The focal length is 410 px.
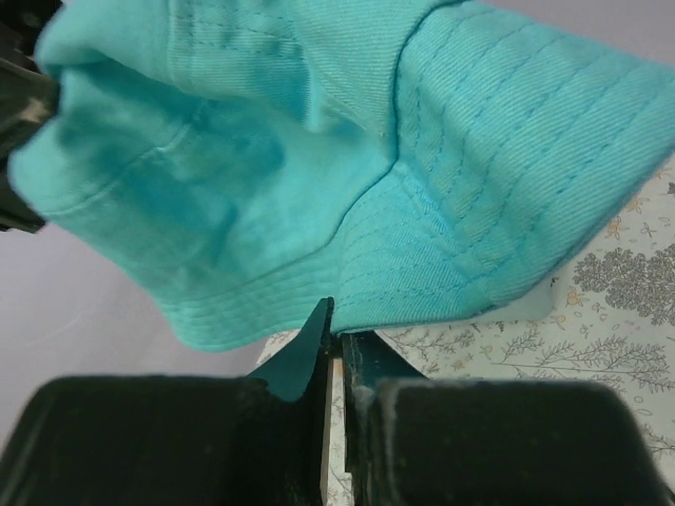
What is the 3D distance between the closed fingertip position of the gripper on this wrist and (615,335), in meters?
0.38

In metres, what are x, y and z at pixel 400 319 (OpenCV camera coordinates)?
(0.016, 0.017, 0.110)

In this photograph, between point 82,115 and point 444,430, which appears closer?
point 444,430

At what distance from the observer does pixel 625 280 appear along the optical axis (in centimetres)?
42.9

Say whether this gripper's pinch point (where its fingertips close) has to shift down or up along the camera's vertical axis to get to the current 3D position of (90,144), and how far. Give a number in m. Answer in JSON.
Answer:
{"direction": "up", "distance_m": 0.064}

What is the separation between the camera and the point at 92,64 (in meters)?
0.16

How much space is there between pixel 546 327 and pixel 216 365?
2.061 ft

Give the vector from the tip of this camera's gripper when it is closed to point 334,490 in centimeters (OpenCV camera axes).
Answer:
(-0.8, 28.5, 38.4)

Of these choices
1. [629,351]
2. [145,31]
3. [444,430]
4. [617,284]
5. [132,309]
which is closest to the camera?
[444,430]

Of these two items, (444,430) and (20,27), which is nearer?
(444,430)

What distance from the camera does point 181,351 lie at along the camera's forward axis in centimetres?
79.3

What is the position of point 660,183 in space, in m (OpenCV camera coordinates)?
(0.358, -0.083, 0.458)

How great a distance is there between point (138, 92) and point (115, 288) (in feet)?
2.12

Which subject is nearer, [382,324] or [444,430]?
[444,430]

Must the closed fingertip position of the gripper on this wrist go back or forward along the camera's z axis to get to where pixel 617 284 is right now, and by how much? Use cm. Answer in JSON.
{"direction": "forward", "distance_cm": 28.4}

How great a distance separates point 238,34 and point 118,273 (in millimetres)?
682

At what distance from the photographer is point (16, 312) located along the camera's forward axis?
2.073 ft

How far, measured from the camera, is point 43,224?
0.685ft

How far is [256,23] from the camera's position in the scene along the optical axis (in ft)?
0.49

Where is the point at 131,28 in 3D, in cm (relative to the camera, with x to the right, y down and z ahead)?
(-7.6, -8.3, 14.8)

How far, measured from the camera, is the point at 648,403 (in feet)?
1.19

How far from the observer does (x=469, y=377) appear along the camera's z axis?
0.49 metres

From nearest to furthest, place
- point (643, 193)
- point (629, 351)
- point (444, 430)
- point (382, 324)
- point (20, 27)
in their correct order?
point (444, 430)
point (382, 324)
point (20, 27)
point (629, 351)
point (643, 193)

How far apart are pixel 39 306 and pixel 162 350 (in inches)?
8.37

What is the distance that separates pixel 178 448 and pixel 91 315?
2.582ft

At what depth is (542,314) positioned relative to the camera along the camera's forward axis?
0.47 m

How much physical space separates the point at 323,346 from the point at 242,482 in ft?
0.24
